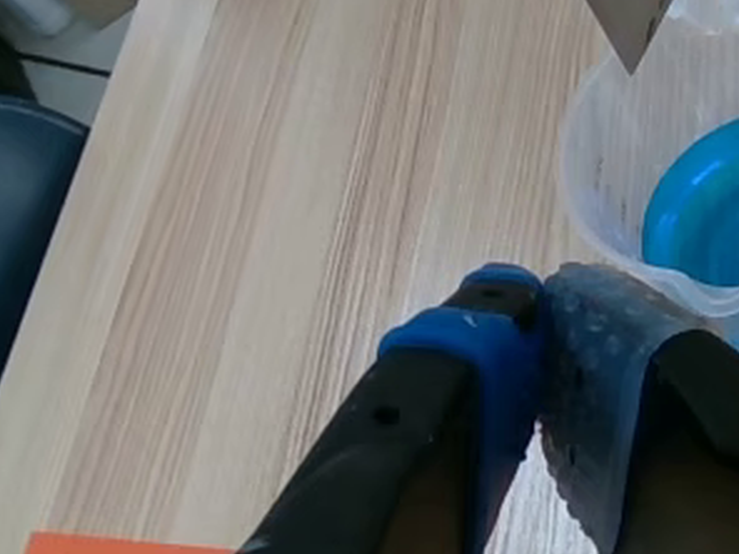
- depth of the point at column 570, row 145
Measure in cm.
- 27.7 centimetres
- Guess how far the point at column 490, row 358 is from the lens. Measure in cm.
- 10.7 centimetres
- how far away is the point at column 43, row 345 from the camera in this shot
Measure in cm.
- 52.0 centimetres
